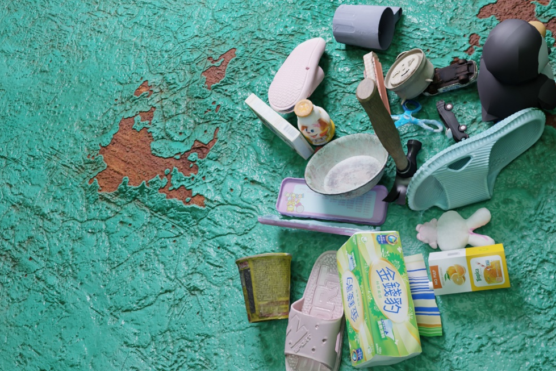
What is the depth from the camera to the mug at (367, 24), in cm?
106.9
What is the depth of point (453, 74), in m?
0.960
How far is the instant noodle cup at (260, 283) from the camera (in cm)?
89.4
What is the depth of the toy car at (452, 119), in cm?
93.8
